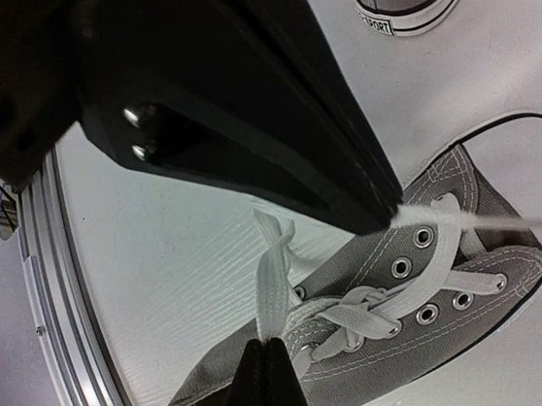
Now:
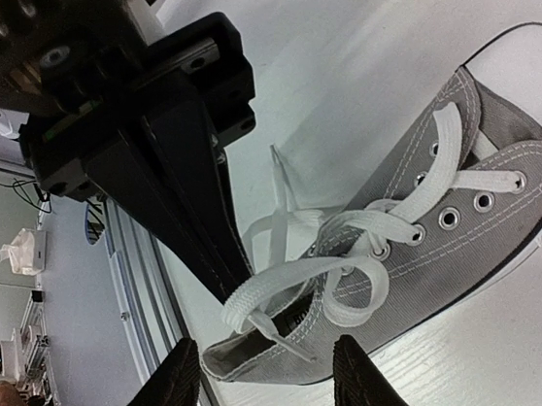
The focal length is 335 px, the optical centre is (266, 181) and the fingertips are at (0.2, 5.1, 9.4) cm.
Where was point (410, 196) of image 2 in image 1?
[396, 296]
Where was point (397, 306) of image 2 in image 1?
[360, 389]
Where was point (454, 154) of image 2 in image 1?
[449, 258]
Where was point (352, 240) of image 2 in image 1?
[326, 332]
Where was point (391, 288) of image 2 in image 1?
[358, 375]
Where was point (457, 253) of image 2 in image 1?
[428, 345]
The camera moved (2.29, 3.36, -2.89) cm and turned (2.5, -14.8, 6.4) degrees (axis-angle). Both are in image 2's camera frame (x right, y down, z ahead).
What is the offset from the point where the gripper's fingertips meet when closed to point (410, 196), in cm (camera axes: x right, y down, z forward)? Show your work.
Match in image 1: (396, 296)
Lens distortion: significant, but it mostly cancels in the depth
Without the rotation = (396, 296) rotated by (-2.5, 14.8, -6.4) degrees = (529, 309)
Disparity in x = 529 - 410 = 119 px
Pixels from centre = 529 - 266 = 263 px
Depth = (focal length * move right - pixels from centre * move ahead) / disparity = (335 * 2.29 - 263 * (-2.89)) / 119 = (767.15 - (-760.07)) / 119 = 1527.22 / 119 = 12.8 cm
Right of the camera ≈ 5.9 cm
Down from the camera ≈ 0.6 cm
Offset = (right, down, depth) - fingertips = (5.9, 0.6, 12.8) - (0.2, 5.1, 9.4) = (5.7, -4.5, 3.4) cm
Would closing now pinch that exact spot? no
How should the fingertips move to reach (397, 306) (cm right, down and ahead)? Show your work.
Match in image 1: (360, 389)
Lens distortion: too large to triangulate
Depth by eye ≈ 13.1 cm
Right of the camera ≈ 5.7 cm
Down from the camera ≈ 5.4 cm
Offset = (right, down, depth) - fingertips = (5.7, 5.4, 13.1) - (0.2, 5.1, 9.4) = (5.5, 0.3, 3.7) cm
Would closing now pinch that exact spot? no
